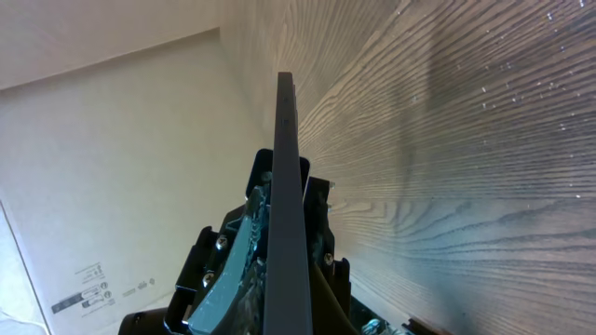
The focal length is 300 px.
> distance camera pixel (295, 28)
(Unit: m) Round it.
0.41 meters
> How much distance separates the camera from pixel (372, 179)? (Unit: m) Round it.
0.39 meters
> From this vantage point, how far off is pixel (549, 177)? (Unit: m) Round it.
0.18 meters
> Work out how far pixel (295, 28) is from pixel (549, 177). (Unit: m) Round it.
0.34 meters
